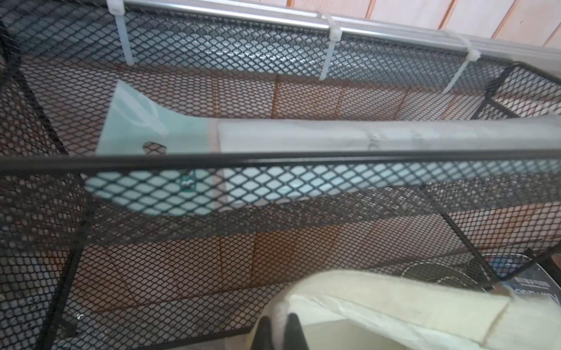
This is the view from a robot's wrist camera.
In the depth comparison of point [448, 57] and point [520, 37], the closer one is point [448, 57].
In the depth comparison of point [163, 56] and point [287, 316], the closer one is point [287, 316].
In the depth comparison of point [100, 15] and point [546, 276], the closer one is point [100, 15].
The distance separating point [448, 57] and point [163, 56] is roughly 19 cm.
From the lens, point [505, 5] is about 22 cm away.
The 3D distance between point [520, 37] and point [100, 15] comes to 34 cm.
